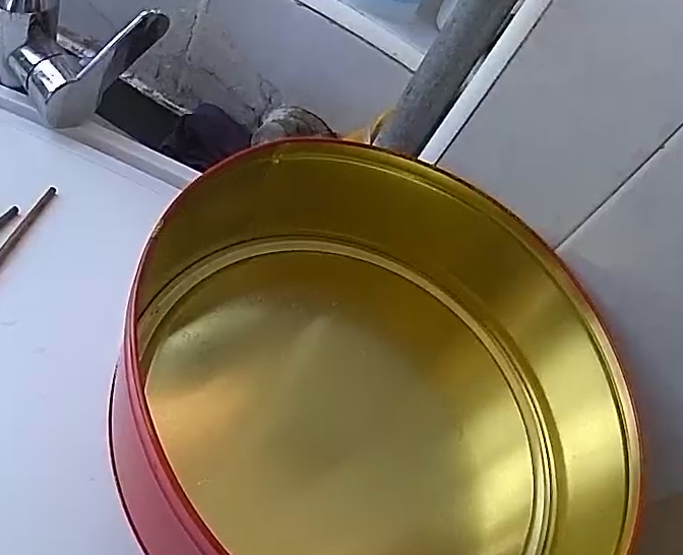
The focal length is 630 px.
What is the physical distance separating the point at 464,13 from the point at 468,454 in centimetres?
24.9

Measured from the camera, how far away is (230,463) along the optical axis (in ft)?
0.939

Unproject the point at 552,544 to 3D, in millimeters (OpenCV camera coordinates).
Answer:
(129, 144, 324)

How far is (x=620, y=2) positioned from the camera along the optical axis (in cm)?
26.0

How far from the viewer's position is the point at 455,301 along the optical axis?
1.349ft

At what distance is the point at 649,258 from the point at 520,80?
0.119 m

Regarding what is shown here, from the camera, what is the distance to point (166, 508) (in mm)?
200

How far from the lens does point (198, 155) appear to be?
452 mm

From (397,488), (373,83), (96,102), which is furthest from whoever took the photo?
(373,83)

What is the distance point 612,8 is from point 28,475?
355 mm

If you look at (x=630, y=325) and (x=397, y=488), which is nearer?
(x=397, y=488)

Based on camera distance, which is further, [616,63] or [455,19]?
[455,19]

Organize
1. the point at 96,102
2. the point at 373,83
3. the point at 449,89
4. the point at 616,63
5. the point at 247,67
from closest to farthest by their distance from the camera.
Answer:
the point at 616,63, the point at 449,89, the point at 96,102, the point at 373,83, the point at 247,67

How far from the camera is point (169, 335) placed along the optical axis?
12.44 inches

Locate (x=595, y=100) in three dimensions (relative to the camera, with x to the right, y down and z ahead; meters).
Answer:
(0.134, -0.097, 0.298)

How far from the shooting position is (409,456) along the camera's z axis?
13.00 inches

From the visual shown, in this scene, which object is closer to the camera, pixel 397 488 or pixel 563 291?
pixel 397 488

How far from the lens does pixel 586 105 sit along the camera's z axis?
11.86 inches

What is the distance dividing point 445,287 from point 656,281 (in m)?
0.140

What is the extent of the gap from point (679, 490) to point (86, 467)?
15.73 inches

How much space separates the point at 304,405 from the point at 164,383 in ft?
0.246

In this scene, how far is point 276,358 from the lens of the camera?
0.333m

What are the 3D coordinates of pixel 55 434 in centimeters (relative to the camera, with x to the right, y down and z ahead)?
(-13.3, 7.1, 26.1)
